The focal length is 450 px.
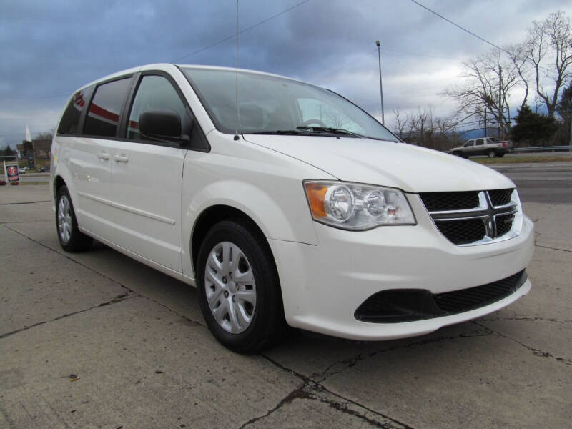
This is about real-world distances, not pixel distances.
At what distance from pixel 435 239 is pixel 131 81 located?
9.50 feet

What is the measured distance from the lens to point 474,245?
2.28 metres

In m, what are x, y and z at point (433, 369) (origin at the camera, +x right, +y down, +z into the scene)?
(0.80, 0.84, 2.43)

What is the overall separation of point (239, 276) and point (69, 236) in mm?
3188

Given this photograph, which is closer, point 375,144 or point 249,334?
point 249,334

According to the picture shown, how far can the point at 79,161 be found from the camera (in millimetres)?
4430

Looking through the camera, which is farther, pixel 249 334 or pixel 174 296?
pixel 174 296

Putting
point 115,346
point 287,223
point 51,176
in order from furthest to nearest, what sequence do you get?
point 51,176, point 115,346, point 287,223

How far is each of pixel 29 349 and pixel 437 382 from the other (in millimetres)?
2345

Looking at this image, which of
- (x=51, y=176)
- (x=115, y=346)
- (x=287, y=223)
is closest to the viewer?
(x=287, y=223)

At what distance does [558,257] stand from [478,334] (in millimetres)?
2562

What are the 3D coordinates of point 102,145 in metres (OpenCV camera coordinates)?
(-1.61, -0.61, 3.93)

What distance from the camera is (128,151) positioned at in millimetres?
3488

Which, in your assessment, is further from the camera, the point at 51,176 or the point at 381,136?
the point at 51,176

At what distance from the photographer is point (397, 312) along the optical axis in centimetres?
218

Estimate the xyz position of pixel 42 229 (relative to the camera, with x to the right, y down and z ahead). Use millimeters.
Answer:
(-3575, 226, 6574)

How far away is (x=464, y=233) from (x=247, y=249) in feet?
3.71

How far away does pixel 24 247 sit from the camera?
5328 mm

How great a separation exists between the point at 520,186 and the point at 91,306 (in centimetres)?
1153

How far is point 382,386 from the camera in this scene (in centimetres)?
227

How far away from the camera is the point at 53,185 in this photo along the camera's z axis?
5.28m

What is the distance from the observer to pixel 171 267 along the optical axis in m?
3.11

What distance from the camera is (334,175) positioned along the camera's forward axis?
2.21 meters
